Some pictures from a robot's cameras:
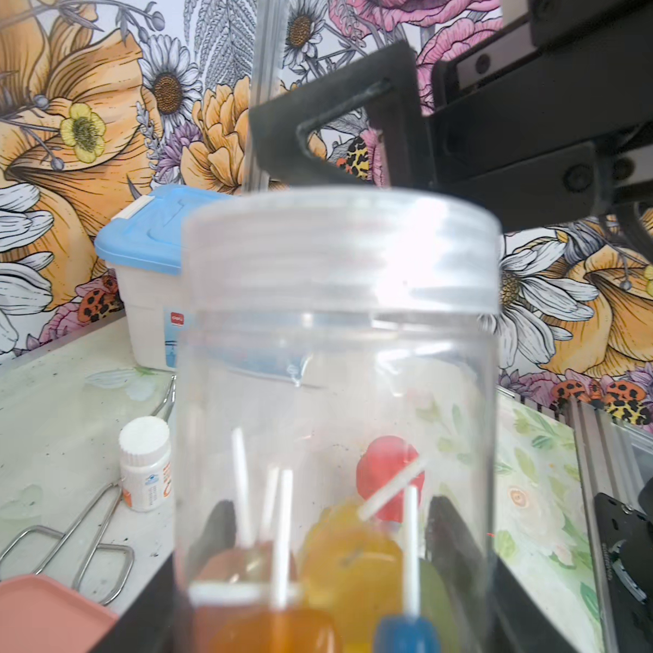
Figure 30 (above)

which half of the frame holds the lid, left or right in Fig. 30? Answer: Left.
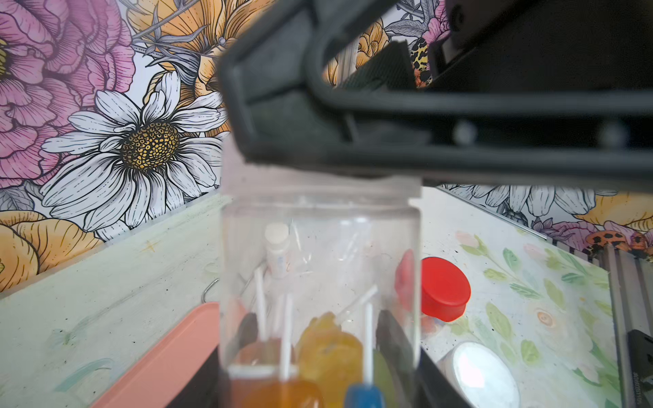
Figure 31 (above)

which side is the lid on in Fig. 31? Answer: Right.
